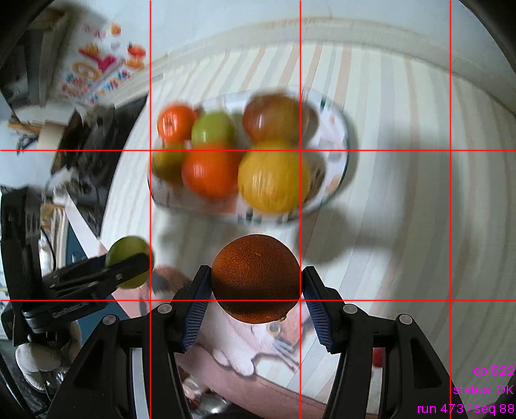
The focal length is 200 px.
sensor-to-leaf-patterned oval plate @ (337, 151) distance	164 millimetres
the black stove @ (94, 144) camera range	465 millimetres
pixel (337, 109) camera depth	187 millimetres
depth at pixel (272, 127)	157 millimetres
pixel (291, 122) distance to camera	155 millimetres
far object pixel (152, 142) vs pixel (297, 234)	pixel (152, 142)
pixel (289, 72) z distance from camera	220 millimetres
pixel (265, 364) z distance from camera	180 millimetres
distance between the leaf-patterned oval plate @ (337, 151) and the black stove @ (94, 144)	710 millimetres
